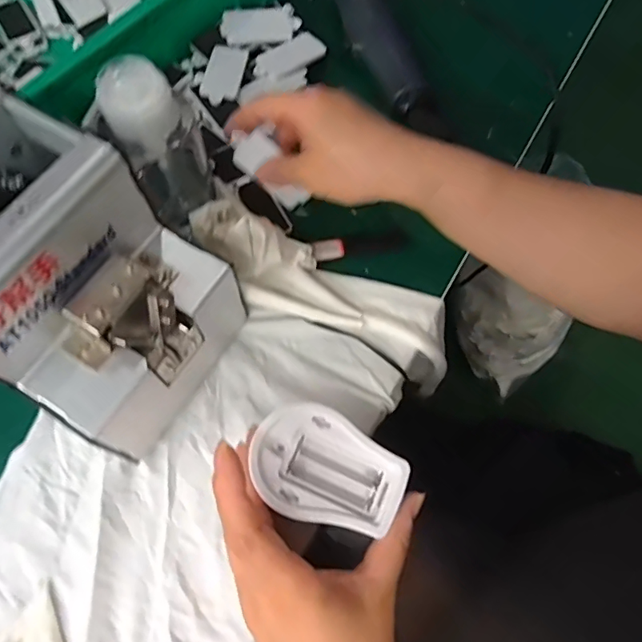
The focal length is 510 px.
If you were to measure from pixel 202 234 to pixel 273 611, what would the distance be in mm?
237

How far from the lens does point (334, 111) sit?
32.3 centimetres

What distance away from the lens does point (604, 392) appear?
1024 mm

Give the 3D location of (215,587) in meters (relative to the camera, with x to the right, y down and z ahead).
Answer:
(-0.064, 0.163, 0.308)

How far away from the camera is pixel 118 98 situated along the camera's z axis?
287 mm

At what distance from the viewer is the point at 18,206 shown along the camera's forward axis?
0.796 feet

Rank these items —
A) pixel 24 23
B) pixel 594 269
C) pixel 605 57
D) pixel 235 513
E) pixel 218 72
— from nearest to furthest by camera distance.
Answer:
pixel 235 513 < pixel 594 269 < pixel 218 72 < pixel 24 23 < pixel 605 57

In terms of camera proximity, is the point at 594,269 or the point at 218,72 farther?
the point at 218,72

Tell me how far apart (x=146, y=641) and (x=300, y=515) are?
0.122m

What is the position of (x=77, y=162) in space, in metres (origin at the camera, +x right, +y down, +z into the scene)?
(-0.123, -0.080, 0.256)

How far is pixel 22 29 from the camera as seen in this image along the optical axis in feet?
1.574

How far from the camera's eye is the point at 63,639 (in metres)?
0.295

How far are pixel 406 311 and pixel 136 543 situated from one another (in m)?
0.238

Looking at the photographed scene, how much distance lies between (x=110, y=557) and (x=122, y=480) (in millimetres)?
45

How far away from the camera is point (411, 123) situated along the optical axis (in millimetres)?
411

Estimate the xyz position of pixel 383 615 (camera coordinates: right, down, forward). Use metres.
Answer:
(0.032, 0.152, 0.260)

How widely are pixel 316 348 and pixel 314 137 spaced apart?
145mm

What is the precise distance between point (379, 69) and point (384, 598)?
1.320 feet

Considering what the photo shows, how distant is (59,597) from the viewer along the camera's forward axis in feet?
0.995

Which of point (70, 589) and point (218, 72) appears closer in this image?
point (70, 589)

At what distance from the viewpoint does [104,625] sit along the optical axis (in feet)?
0.966

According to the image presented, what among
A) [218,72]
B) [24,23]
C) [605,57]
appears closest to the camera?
[218,72]

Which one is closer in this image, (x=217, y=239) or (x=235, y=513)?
(x=235, y=513)
